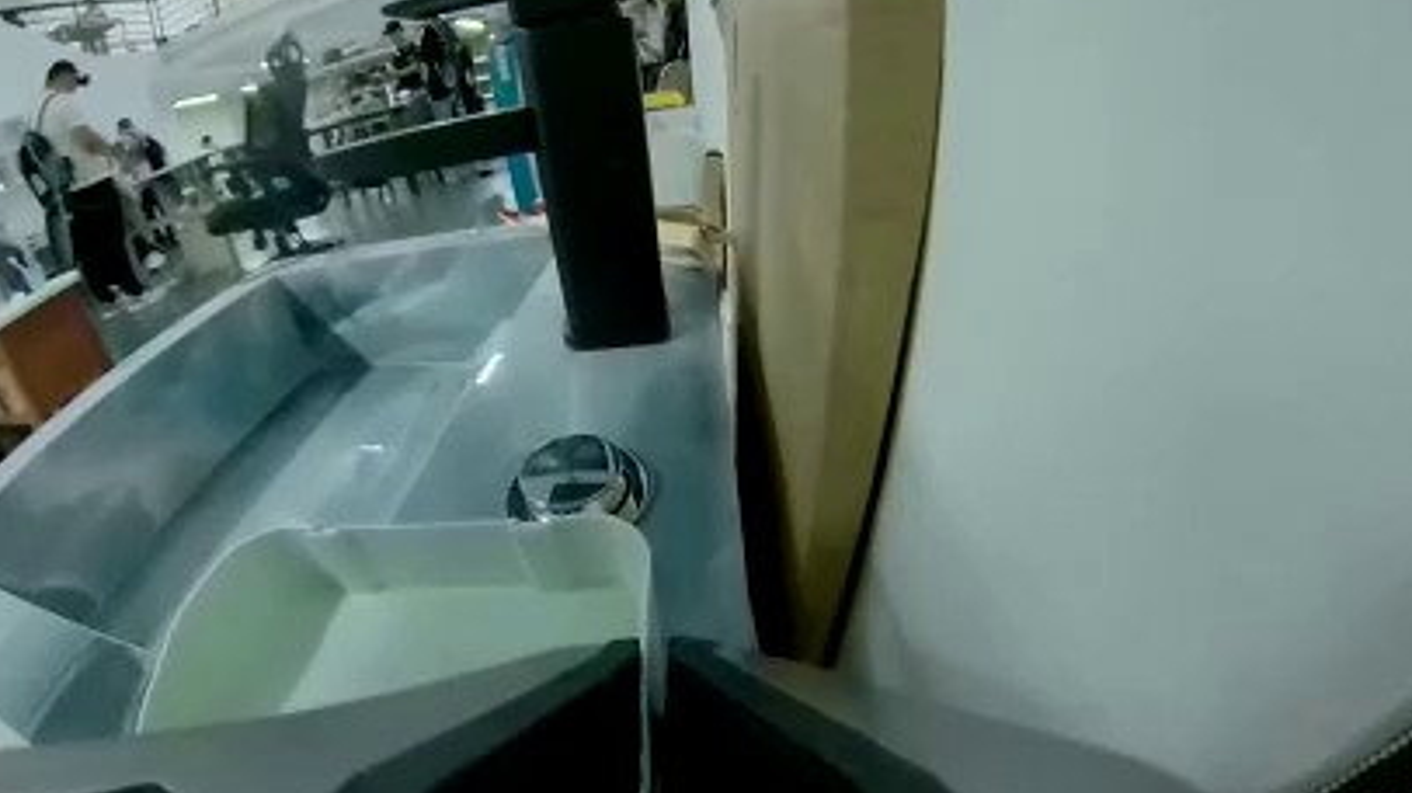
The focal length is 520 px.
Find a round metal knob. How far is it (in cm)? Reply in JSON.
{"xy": [579, 481], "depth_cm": 17.5}
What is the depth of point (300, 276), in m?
0.494
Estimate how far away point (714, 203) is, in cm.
103.3
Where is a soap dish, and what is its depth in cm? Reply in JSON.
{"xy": [401, 620], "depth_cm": 14.4}
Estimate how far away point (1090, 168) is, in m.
0.047
